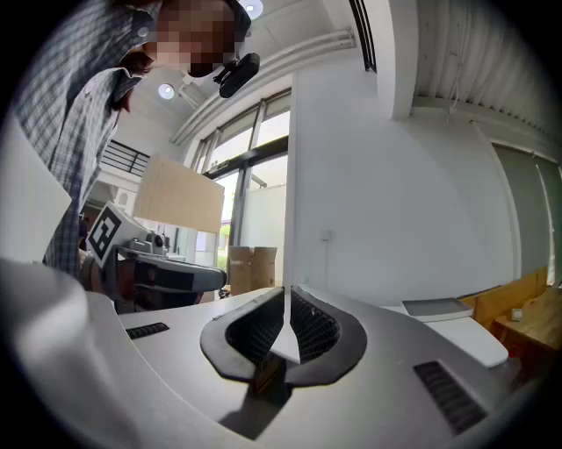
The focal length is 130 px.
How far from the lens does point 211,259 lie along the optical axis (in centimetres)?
147.9

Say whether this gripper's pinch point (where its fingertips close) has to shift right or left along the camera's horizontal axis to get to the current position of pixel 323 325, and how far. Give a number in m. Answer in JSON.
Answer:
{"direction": "right", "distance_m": 0.029}

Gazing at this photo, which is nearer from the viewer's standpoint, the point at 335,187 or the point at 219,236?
the point at 335,187

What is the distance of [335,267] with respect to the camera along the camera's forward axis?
96.8 centimetres

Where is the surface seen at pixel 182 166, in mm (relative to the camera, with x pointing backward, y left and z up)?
(-1163, 1138, 628)

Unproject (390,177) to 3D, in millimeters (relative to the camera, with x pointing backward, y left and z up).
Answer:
(-873, -830, 369)

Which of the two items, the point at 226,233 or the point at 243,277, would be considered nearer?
the point at 243,277

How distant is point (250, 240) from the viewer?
1.757m

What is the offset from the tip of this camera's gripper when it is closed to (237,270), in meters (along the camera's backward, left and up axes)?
(-0.879, 0.382, -0.321)

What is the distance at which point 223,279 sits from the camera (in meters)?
0.132

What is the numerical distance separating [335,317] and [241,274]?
1.033 meters

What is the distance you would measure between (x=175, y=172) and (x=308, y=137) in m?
1.476

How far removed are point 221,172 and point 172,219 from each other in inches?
62.89

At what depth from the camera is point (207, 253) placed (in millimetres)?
1454

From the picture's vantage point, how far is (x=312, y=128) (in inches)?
50.67

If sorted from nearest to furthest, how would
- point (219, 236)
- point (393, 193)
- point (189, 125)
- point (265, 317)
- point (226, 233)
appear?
point (265, 317), point (393, 193), point (219, 236), point (226, 233), point (189, 125)

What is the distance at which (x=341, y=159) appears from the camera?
108.7 cm

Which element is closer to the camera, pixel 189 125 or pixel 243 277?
pixel 243 277

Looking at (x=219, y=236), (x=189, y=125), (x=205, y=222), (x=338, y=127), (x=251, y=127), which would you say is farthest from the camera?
(x=189, y=125)

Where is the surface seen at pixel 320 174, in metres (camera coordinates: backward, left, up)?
(-1.158, -0.308, 0.447)

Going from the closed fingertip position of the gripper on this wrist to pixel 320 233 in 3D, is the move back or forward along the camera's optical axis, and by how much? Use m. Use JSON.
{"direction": "forward", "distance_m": 0.938}

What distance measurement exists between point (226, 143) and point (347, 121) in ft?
9.134

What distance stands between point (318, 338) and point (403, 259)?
1.074 m

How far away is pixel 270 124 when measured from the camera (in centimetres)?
214.8

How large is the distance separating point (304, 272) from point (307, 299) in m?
1.057

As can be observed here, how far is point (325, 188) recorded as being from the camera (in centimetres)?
111.6

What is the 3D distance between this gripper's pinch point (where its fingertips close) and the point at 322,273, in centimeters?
100.3
